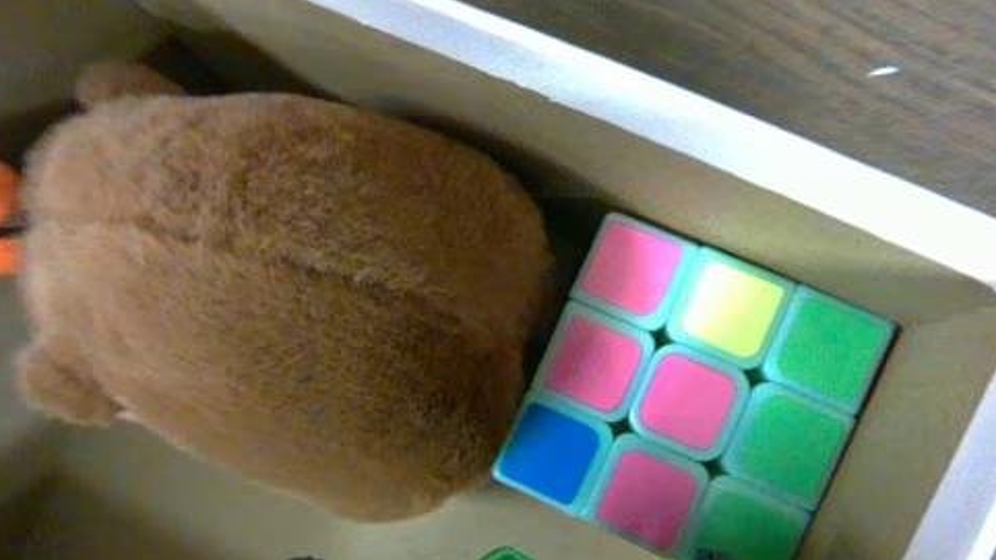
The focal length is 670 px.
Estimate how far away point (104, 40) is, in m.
0.148
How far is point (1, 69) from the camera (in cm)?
13.4
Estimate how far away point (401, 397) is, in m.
0.099
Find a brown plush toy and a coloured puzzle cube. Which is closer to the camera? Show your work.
Brown plush toy: pixel (286, 259), depth ≈ 9.1 cm
Coloured puzzle cube: pixel (703, 383), depth ≈ 11.2 cm
Depths: 9.1 < 11.2
Closer: brown plush toy
